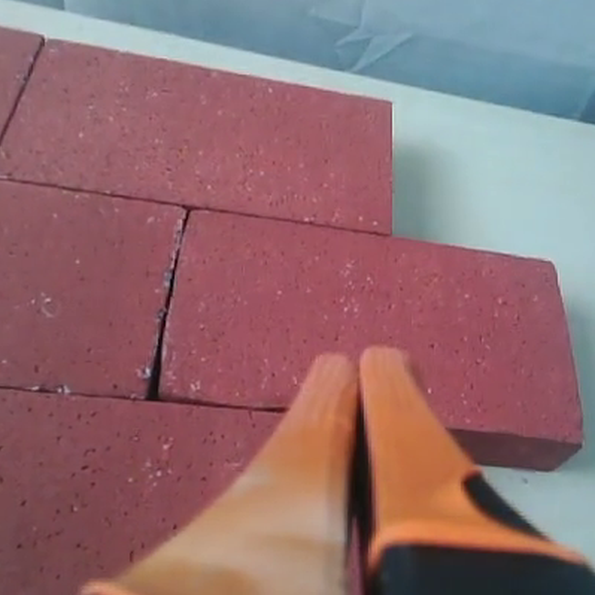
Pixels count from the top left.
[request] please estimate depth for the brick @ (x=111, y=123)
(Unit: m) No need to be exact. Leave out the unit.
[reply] 0.46
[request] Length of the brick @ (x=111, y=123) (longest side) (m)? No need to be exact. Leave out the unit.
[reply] 0.23
